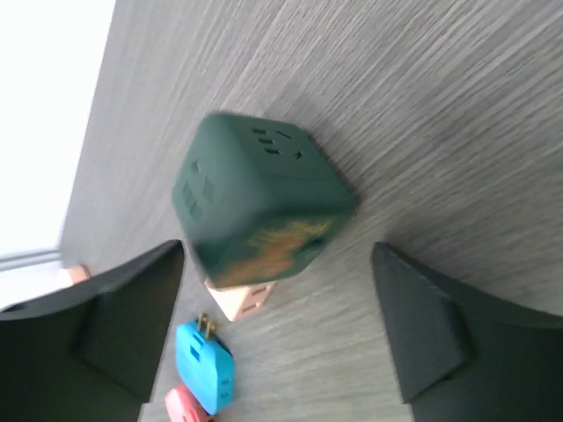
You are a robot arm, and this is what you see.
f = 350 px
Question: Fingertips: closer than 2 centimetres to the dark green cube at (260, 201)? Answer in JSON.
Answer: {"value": false}

